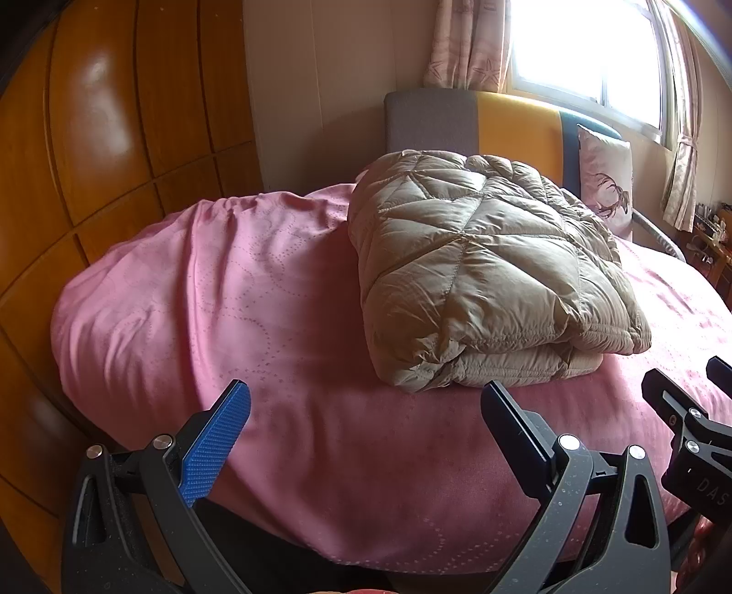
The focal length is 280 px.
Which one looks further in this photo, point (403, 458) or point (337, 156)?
point (337, 156)

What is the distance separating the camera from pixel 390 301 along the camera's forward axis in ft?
0.58

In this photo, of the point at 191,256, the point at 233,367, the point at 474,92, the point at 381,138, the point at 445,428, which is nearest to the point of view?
the point at 445,428

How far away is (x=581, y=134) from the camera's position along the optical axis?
2.444 ft

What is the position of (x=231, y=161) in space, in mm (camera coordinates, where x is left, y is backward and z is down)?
(748, -1270, -769)

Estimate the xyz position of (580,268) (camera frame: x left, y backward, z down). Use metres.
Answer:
(-0.161, -0.168, -0.026)

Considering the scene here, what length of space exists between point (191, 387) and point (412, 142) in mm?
1154

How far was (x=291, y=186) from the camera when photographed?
5.179ft

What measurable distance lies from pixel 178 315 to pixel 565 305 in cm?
39.1

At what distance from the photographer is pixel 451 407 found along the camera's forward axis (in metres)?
0.20

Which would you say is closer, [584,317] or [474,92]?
[584,317]

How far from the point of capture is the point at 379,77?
1077 millimetres

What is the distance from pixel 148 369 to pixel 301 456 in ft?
0.64

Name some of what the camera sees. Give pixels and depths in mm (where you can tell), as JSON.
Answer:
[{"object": "wooden wardrobe", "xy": [114, 137]}, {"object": "beige quilted puffer jacket", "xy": [480, 274], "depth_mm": 163}, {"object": "pink bedspread", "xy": [228, 297], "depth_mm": 328}]

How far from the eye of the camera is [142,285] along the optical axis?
36.5 centimetres

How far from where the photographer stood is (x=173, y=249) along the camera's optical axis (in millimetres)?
453

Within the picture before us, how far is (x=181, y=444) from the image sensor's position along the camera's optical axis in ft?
0.21

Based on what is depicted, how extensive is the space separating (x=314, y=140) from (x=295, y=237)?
3.974ft
